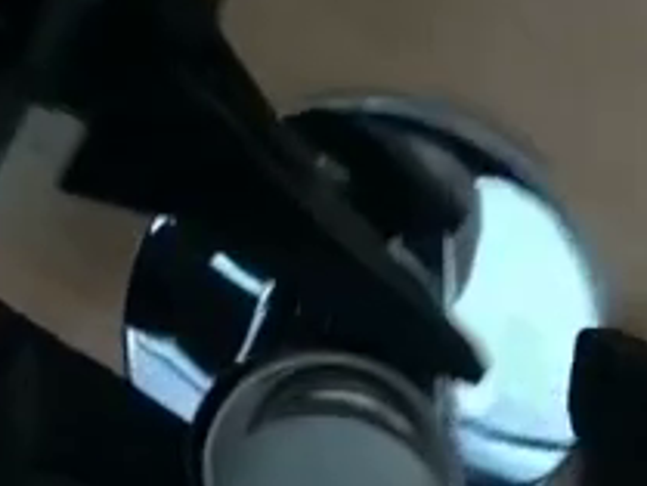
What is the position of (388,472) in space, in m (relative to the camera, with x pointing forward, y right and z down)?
(0.125, 0.007, 0.028)

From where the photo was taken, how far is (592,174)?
21.9cm

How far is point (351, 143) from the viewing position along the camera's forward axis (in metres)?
0.212

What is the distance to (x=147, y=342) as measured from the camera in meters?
0.218

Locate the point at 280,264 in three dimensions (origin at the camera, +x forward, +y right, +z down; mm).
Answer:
(156, -7, 3)

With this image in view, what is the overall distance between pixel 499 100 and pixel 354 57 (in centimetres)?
3.2

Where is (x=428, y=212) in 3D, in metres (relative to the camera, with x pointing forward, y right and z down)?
(0.212, 0.021, -0.007)

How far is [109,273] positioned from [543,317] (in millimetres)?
96

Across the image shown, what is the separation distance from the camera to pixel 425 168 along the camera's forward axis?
8.39 inches

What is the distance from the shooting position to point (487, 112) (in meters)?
0.217

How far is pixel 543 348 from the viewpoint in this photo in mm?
220

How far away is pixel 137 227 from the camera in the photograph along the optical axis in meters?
0.226

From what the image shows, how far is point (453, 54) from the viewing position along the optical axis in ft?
0.702

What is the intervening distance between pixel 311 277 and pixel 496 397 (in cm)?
7.9

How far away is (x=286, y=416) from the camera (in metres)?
0.138
